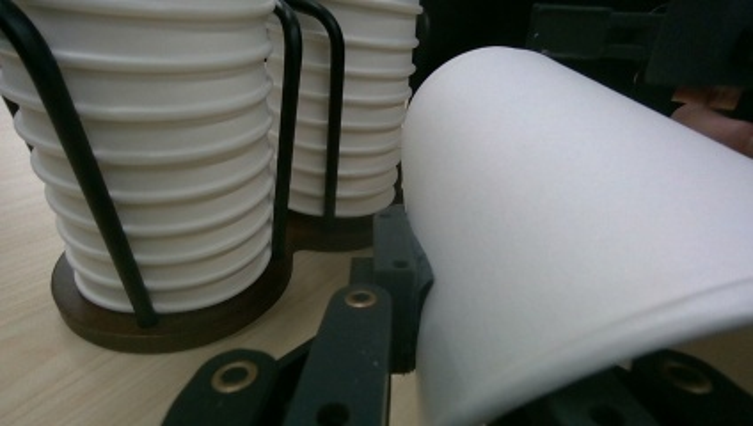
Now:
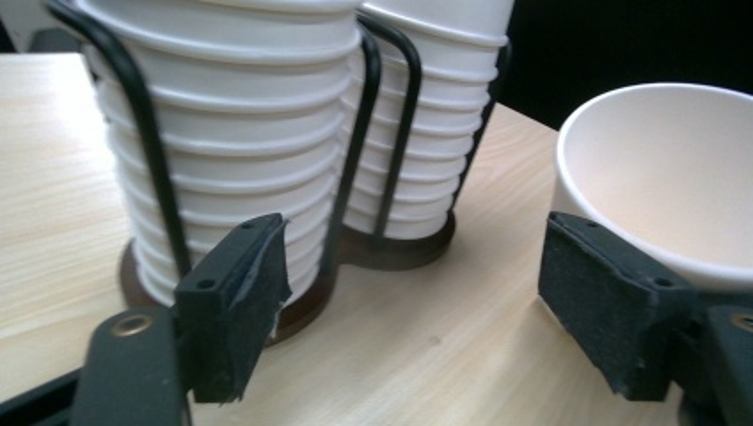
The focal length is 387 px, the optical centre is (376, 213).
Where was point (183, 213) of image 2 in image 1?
[114, 196]
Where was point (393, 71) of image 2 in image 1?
[315, 44]
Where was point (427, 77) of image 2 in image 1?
[350, 46]
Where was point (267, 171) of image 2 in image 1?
[194, 137]
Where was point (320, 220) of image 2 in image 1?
[264, 196]
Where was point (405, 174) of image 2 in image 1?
[346, 149]
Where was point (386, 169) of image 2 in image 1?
[324, 146]
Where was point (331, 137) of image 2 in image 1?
[259, 104]
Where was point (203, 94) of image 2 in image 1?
[111, 55]
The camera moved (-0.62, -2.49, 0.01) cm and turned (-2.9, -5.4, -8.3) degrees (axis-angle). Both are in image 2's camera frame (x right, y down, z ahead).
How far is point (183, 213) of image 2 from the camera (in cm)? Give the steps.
Same point in image 1: (114, 196)
Lens distortion: small
Corrected for the turn = (114, 196) rotated by (2.9, 5.4, 8.3) degrees = (169, 145)
Disparity in y = 145 - 213 = -68 px
Pixels from centre = 145 - 213 = -68 px
Depth = (focal length * move down - pixels from centre * move ahead) / disparity = (387 * (-2.49) - (-68) * 0.01) / (-68) = (-963.63 - (-0.68)) / (-68) = -962.95 / (-68) = 14.2 cm
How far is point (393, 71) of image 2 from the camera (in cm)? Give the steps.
Same point in image 1: (315, 44)
Lens distortion: small
Corrected for the turn = (315, 44) rotated by (2.9, 5.4, 8.3) degrees = (378, 17)
Disparity in y = 17 - 71 = -54 px
Pixels from centre = 17 - 213 = -196 px
Depth = (focal length * move down - pixels from centre * move ahead) / disparity = (387 * (-2.49) - (-196) * 0.01) / (-54) = (-963.63 - (-1.96)) / (-54) = -961.67 / (-54) = 17.8 cm
